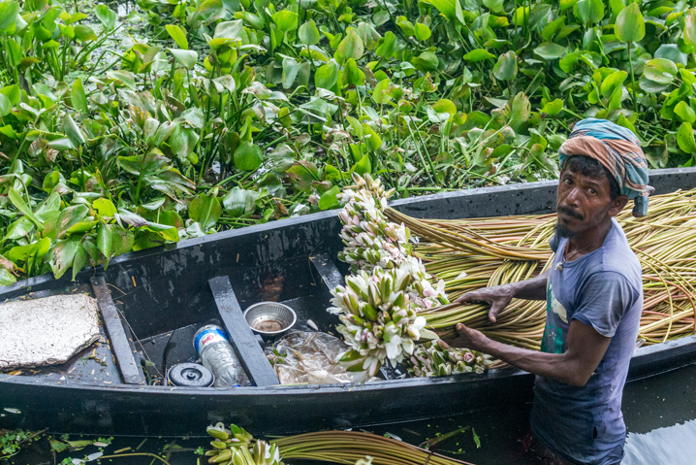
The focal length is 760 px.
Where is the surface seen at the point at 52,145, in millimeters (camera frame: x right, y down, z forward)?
(-1283, -378, 3238)

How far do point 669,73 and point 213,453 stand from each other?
3.00 m

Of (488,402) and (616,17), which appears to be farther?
(616,17)

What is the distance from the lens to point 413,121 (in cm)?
412

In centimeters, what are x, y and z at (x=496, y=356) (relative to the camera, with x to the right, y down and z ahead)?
(47, 39, 240)

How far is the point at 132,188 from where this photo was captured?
338 cm

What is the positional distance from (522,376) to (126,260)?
61.0 inches

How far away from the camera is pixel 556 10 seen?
4411 mm

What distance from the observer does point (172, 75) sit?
3724 millimetres

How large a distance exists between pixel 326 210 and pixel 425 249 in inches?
18.6

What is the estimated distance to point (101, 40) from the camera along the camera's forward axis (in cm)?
452

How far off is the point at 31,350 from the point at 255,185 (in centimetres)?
142

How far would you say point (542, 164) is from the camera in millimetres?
3990

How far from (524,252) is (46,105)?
220 centimetres

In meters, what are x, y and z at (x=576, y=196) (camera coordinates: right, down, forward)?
(0.63, -0.10, 2.13)

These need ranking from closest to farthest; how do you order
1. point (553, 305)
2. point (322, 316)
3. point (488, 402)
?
1. point (553, 305)
2. point (488, 402)
3. point (322, 316)

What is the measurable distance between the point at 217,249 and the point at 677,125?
8.61ft

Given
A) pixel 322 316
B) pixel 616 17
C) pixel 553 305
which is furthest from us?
pixel 616 17

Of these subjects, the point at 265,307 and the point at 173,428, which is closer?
the point at 173,428

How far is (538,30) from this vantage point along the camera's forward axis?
174 inches

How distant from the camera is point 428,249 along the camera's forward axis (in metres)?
3.23

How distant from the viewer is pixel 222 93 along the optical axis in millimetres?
3583

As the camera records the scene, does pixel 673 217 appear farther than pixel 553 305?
Yes
